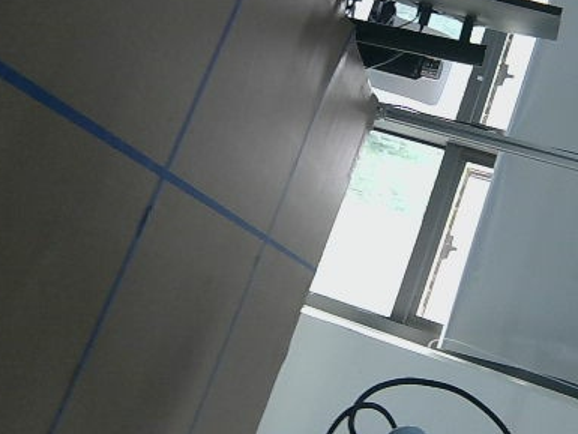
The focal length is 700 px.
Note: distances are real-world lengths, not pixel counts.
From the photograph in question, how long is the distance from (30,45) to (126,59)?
0.121 metres

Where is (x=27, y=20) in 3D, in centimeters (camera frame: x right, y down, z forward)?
(-18.6, -14.1, 51.2)

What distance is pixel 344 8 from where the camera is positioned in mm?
1126

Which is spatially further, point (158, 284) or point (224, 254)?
point (224, 254)

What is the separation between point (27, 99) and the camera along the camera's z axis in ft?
1.768

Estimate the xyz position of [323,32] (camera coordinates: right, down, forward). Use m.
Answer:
(0.053, -0.288, 1.070)

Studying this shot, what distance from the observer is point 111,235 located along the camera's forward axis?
0.707 meters

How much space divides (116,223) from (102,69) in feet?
0.542

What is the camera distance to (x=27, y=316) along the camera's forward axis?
0.627 meters

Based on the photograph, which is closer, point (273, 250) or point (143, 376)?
point (143, 376)

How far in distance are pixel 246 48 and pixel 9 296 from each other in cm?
40.7

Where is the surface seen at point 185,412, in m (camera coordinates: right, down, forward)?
(-0.145, 0.277, 1.034)

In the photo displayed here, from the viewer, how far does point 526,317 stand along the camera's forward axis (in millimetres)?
2733

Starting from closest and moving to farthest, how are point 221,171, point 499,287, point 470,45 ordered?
point 221,171, point 470,45, point 499,287

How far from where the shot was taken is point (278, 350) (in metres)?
1.380

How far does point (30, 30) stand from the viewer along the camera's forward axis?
20.41 inches

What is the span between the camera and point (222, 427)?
47.59 inches

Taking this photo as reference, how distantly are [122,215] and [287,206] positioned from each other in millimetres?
479

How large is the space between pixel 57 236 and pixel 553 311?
2.453 metres

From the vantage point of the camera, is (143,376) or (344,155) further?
(344,155)

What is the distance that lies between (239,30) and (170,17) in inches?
5.96

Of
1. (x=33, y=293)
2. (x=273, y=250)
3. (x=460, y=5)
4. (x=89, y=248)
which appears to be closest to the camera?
(x=33, y=293)

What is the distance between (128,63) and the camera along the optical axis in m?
0.639
